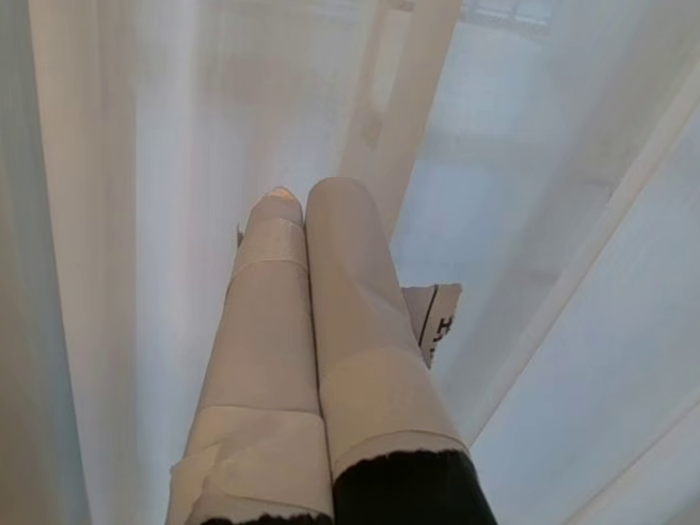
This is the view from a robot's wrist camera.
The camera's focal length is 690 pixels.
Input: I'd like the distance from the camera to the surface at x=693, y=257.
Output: 58.4cm from the camera.
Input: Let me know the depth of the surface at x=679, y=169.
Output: I'd estimate 52.9cm.
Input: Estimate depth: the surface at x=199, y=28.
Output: Its depth is about 44.6cm.
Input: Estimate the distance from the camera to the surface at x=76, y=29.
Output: It's about 41.7cm away.
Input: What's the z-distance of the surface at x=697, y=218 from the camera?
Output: 55.9cm or so.
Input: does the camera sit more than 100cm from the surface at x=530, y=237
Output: No.
